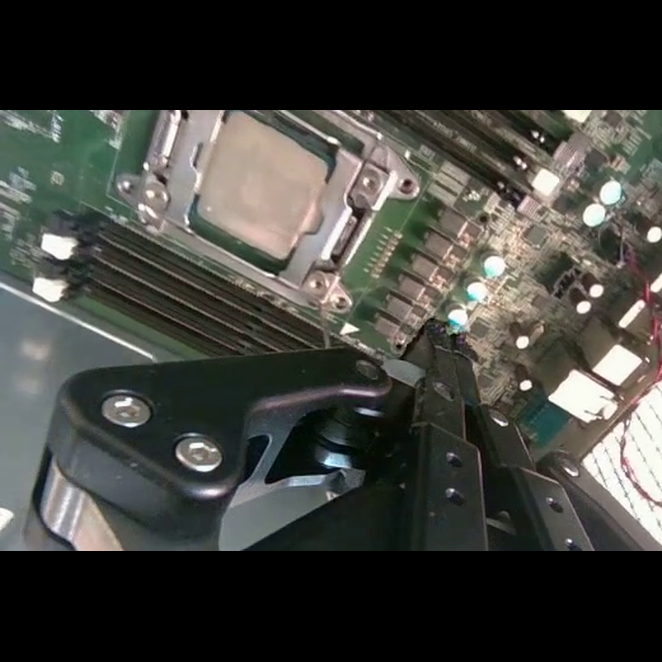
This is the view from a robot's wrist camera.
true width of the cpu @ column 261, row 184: 4.3 cm
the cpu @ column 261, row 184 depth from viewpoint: 18.6 cm
